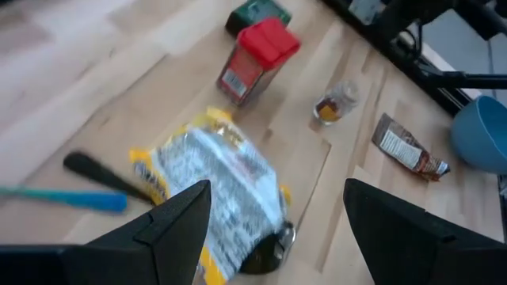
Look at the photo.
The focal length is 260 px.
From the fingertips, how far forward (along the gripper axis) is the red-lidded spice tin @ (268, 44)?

6.8 inches

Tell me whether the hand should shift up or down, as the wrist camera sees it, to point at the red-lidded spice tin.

up

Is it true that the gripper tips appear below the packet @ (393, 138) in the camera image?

yes

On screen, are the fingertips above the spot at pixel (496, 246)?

yes

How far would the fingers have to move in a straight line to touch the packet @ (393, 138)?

14.2 inches

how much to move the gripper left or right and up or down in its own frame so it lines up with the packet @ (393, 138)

8.1 inches right / 2.9 inches down

